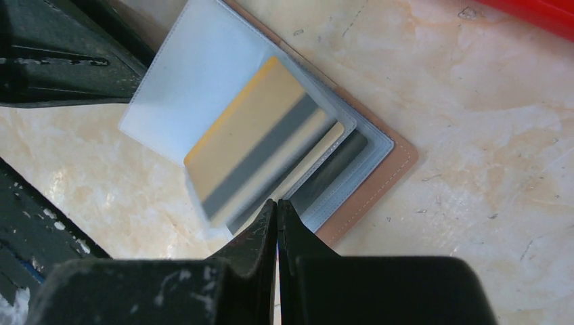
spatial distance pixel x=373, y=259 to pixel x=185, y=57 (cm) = 16.9
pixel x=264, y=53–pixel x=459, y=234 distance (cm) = 14.7
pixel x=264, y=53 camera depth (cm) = 17.1
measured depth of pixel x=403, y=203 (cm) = 16.0
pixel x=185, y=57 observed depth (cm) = 17.0
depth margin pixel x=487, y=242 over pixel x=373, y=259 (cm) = 11.4
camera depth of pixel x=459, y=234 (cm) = 15.3
